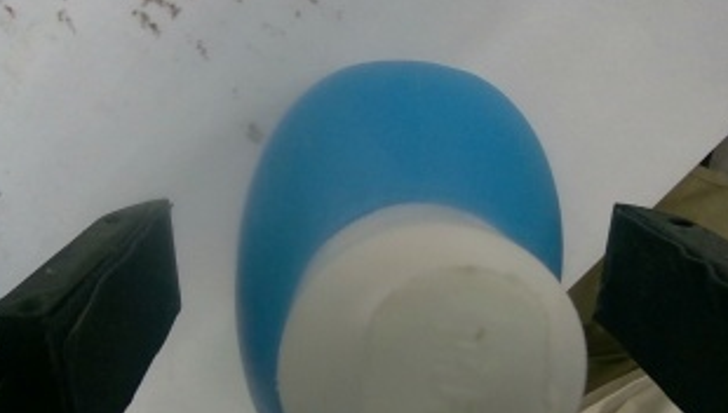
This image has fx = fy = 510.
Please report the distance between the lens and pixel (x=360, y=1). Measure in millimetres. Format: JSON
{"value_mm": 223}
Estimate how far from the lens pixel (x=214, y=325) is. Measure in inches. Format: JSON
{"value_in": 9.8}
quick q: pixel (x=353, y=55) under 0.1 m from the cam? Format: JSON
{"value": false}
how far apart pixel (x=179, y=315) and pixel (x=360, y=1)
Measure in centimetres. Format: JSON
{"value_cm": 17.1}
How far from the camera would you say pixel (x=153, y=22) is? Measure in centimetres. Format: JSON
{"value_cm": 21.9}
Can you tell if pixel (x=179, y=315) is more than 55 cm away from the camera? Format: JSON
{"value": false}
